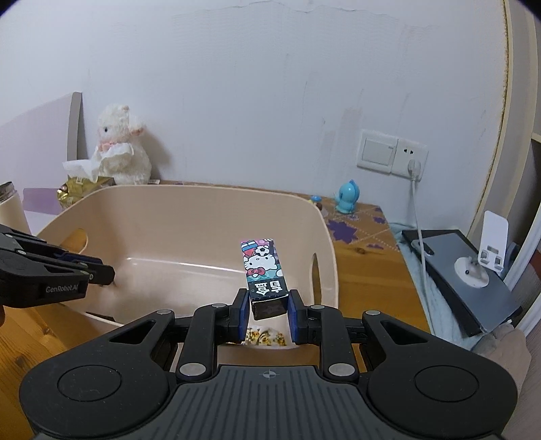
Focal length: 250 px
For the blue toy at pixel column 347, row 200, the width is 4.8 centimetres.
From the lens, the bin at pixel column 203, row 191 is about 29.9 centimetres away.
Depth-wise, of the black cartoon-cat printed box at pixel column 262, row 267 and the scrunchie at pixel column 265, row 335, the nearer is the black cartoon-cat printed box.
